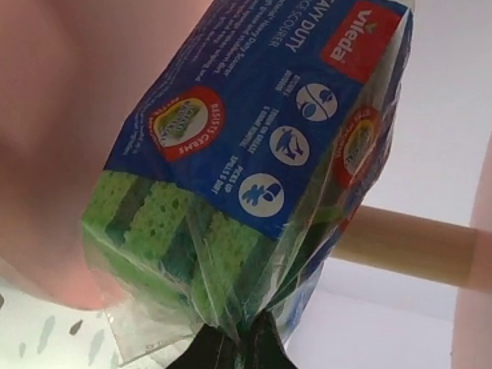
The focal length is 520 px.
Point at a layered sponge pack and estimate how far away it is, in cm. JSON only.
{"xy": [243, 161], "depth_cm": 12.8}
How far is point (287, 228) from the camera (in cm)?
12.6
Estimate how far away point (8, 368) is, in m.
0.217
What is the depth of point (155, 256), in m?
0.126
